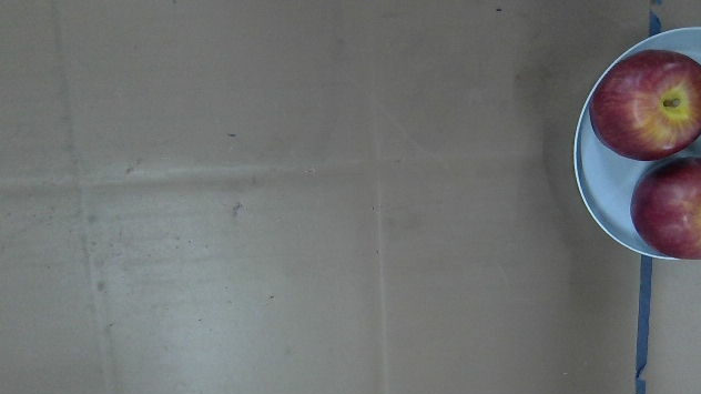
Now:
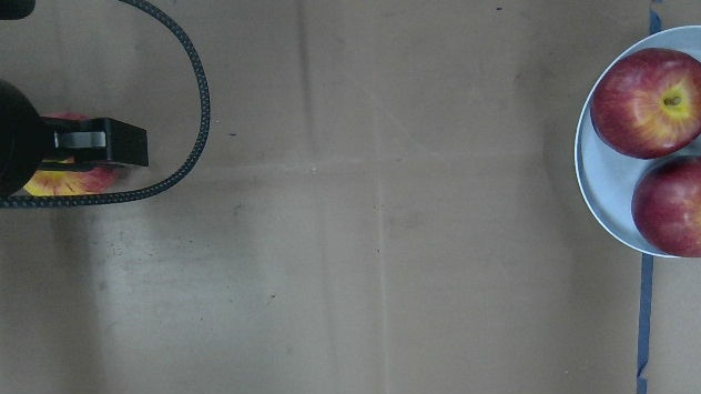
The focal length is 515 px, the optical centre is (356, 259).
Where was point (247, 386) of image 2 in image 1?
[246, 387]
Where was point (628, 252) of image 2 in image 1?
[627, 254]
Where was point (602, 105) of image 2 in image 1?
[602, 107]
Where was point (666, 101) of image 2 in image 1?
[665, 103]
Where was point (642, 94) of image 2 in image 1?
[642, 96]
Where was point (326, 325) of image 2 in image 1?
[325, 326]
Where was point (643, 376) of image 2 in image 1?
[642, 378]
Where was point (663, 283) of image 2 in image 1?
[662, 285]
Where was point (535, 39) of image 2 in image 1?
[534, 40]
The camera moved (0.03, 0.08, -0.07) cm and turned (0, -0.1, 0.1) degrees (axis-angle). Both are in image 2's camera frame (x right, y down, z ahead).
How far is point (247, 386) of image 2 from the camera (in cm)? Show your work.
In image 1: (246, 387)
Lens distortion: small
Corrected for the turn = (246, 387) rotated by (0, 0.1, -0.1) degrees = (247, 387)
Parallax in y = 387 - 386 = 1 px, too small to triangulate
Depth ≈ 46.9 cm
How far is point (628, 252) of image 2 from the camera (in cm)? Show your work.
In image 1: (627, 254)
Lens distortion: small
Corrected for the turn = (627, 254) rotated by (0, 0.1, -0.1) degrees = (628, 254)
Parallax in y = 254 - 252 = 2 px, too small to triangulate
Depth ≈ 45.0 cm
